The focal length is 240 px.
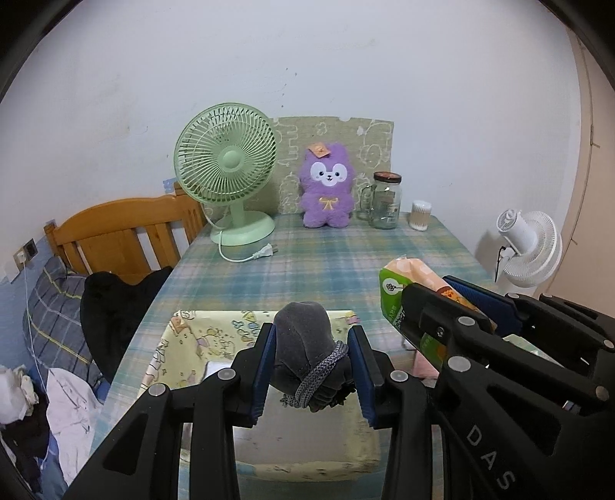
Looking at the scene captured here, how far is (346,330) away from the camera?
234mm

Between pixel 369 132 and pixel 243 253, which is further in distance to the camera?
pixel 369 132

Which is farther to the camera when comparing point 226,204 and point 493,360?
point 226,204

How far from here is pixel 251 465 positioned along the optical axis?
0.116m

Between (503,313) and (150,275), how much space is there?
38.43 inches

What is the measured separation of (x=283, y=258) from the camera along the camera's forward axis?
0.493m

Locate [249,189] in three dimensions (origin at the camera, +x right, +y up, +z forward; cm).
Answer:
(-12.8, 16.8, 47.3)

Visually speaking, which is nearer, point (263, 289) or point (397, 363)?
point (397, 363)

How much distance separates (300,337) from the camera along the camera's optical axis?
11.1 centimetres

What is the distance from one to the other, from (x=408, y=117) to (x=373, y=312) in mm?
550

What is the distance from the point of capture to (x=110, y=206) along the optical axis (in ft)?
1.938

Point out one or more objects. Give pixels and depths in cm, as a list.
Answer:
- open yellow cartoon-print fabric box (215, 339): 24.7 cm
- table (327, 262): 47.7 cm

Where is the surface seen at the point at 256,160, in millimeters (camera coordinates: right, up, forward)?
(-106, 215, 428)

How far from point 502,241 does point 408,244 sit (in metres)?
0.632

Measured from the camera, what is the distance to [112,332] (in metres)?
0.533

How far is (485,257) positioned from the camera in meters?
0.803

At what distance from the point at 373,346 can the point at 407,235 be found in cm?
36.2

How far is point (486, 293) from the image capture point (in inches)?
3.74
